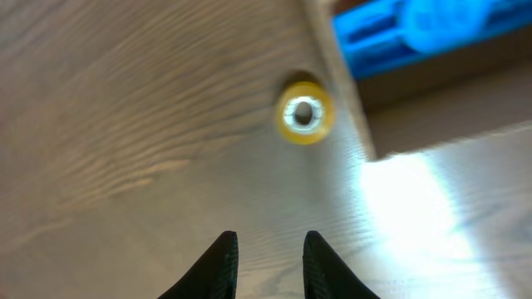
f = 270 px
Tell me the distance between the yellow tape roll at x=303, y=128 and the blue magnetic whiteboard duster at x=394, y=32. roughly 10.6 centimetres
the yellow tape roll how wide roughly 5.4 centimetres
Which lies at a shorter distance from the camera: the yellow tape roll or the blue magnetic whiteboard duster? the blue magnetic whiteboard duster
